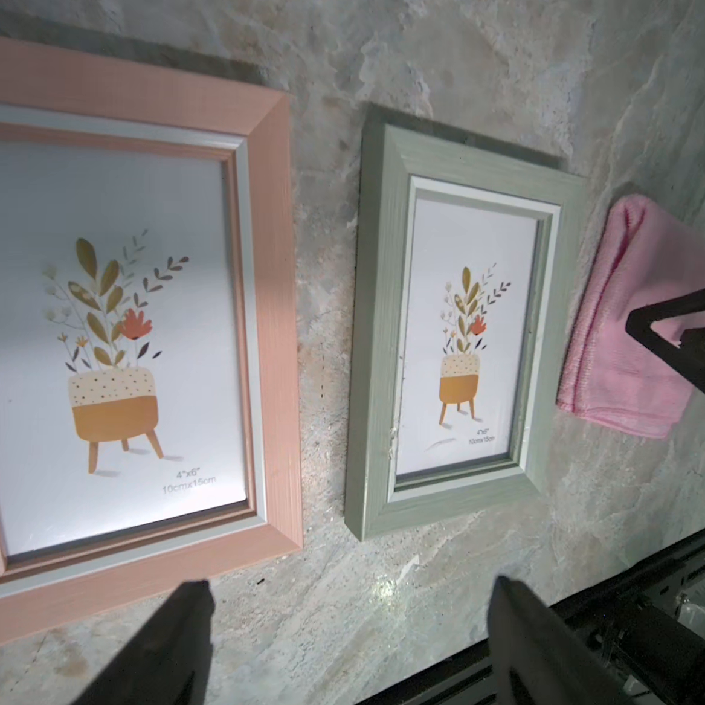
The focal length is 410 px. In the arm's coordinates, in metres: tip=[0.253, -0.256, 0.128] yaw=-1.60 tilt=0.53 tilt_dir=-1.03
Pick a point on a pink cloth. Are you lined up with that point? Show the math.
Pink cloth: at (620, 388)
Spot straight below the gripper: (248, 444)
Offset right in the picture ≈ 0.299 m
Offset up in the picture ≈ -0.010 m, ignoring height (the point only appears above the landing spot because of the viewpoint)
Picture right, in the arm's axes = (cos(yaw), sin(yaw)) = (cos(-1.60), sin(-1.60)) = (-0.029, -1.000)
Picture up, in the arm's axes = (-sin(yaw), cos(yaw)) = (1.000, -0.029)
Move = offset right × picture right + offset up × picture up = 0.299 × (-0.029, -1.000) + (-0.010) × (1.000, -0.029) = (-0.019, -0.299) m
Target = tip + move = (0.253, -0.256) + (-0.019, -0.299) = (0.234, -0.555) m
Distance to move = √((-0.019)² + (-0.299)²) = 0.300 m
Lined up (within 0.02 m)? 0.300 ≥ 0.02, so no
